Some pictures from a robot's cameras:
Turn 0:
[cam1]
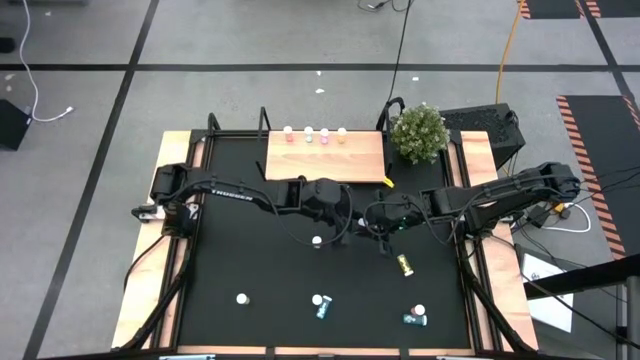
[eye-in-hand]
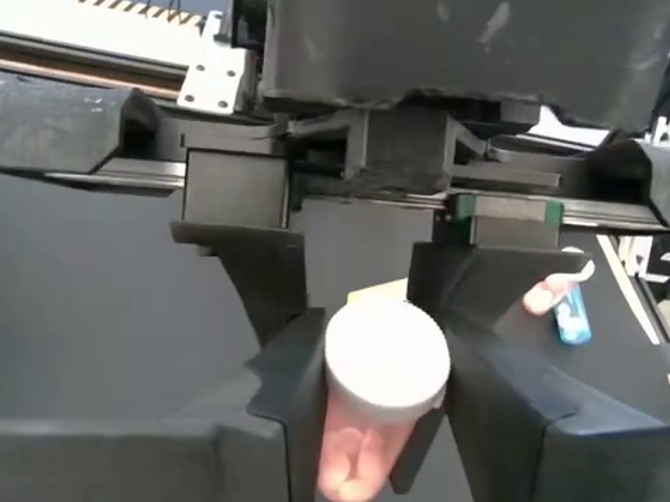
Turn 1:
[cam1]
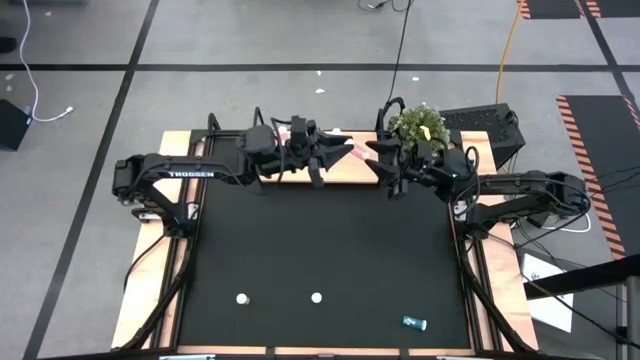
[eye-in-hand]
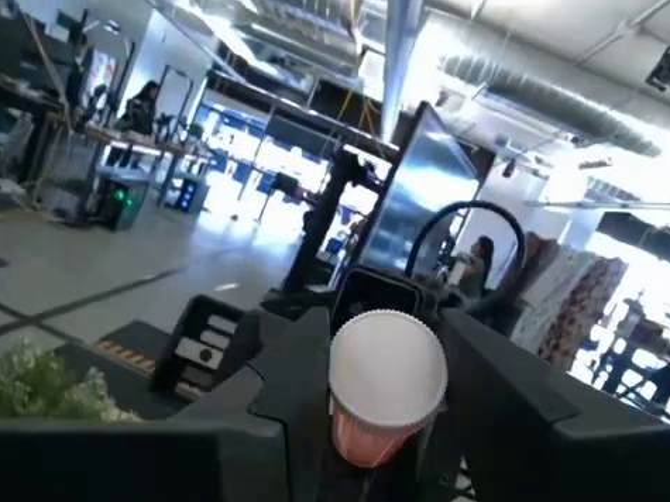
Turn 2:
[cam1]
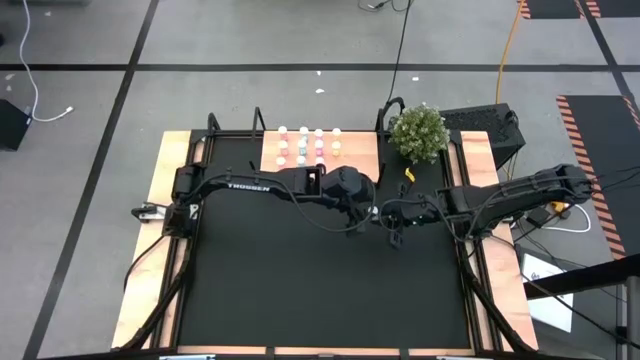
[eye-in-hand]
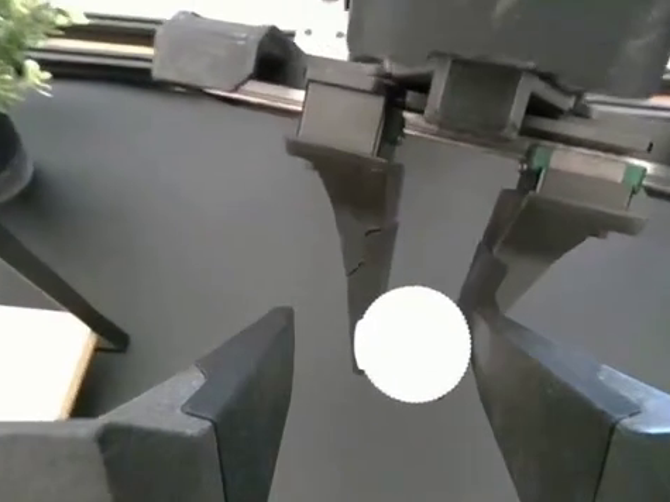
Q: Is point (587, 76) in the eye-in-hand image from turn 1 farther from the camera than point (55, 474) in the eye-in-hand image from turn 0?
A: Yes
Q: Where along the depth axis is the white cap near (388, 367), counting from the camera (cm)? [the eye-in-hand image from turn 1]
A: 9 centimetres
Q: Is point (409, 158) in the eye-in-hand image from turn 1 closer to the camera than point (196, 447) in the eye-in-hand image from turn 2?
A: No
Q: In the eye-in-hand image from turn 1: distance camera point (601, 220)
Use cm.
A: 472 centimetres
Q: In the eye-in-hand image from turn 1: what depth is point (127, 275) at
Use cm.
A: 353 centimetres
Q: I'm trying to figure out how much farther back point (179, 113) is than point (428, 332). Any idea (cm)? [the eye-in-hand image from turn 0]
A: 33 centimetres
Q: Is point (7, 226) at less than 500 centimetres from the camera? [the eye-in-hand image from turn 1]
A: Yes
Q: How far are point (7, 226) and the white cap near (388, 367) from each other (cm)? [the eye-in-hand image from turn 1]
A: 421 centimetres
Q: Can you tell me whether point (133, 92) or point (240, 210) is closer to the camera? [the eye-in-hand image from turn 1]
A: Point (133, 92)
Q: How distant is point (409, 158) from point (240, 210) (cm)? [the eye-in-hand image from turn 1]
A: 446 centimetres
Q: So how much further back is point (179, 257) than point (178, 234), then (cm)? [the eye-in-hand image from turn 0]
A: 24 centimetres
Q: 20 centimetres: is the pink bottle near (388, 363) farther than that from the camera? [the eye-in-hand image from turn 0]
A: No
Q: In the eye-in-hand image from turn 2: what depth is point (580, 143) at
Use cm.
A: 12 centimetres
